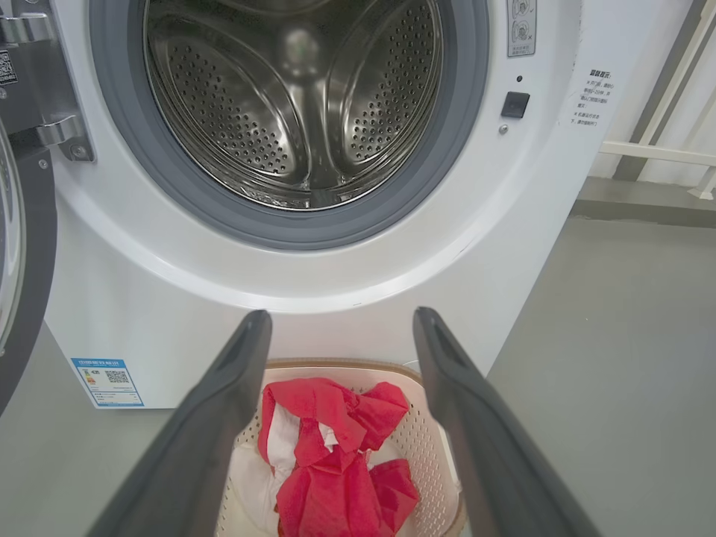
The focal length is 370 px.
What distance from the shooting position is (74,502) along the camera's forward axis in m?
0.393

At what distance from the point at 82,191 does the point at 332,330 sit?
31.6 centimetres

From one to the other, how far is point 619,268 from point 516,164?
0.984 meters

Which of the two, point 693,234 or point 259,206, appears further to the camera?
point 693,234

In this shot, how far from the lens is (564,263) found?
1087 millimetres

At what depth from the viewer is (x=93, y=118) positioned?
31.2 centimetres

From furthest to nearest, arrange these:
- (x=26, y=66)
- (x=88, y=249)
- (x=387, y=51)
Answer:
(x=387, y=51) > (x=88, y=249) > (x=26, y=66)

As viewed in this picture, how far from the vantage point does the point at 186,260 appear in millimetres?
413

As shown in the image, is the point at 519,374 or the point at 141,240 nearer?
the point at 141,240

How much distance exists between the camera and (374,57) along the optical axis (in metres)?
0.602

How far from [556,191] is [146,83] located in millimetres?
403

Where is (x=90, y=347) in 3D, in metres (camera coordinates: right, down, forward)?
(-0.334, 0.098, 0.428)

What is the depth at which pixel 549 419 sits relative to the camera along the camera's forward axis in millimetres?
624

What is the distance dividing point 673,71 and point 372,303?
59.59 inches

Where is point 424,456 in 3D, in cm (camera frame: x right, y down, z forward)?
(9.0, 25.1, 47.3)

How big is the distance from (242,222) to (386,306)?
198 mm

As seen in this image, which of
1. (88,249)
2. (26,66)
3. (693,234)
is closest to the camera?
(26,66)

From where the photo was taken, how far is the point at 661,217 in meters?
1.393

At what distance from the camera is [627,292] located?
101.5 centimetres

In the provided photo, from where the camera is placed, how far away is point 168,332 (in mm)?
431

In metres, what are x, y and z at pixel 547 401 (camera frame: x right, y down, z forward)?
(0.345, 0.244, 0.657)

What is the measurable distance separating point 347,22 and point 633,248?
119.5cm
